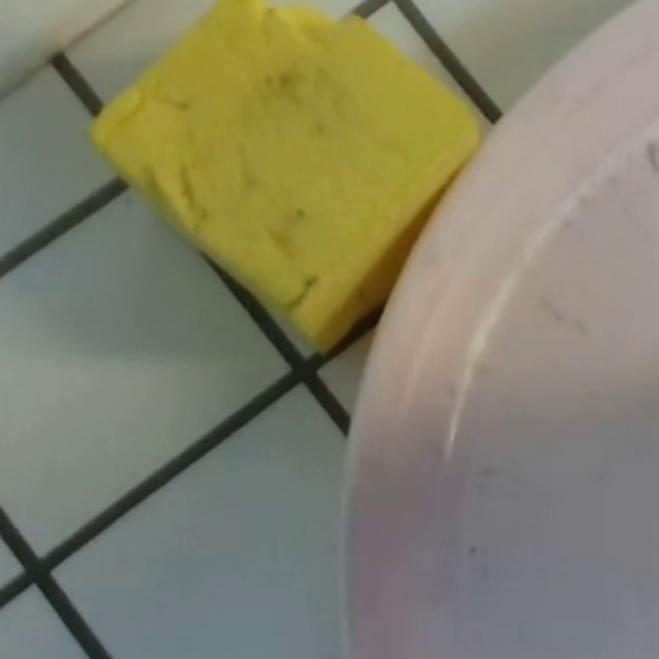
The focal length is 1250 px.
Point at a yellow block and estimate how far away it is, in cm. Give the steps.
Location: (296, 154)
Opposite edges: (183, 37), (411, 247)
Span in pixels = sqrt((411 - 183)^2 + (247 - 37)^2) = 310 px
Physical span ≈ 4.3 cm
Depth = focal length * physical span / span in pixels = 1250 * 4.3 / 310 = 17.3 cm
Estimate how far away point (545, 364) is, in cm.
18.4
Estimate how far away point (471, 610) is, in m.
0.178
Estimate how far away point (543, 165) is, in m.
0.182
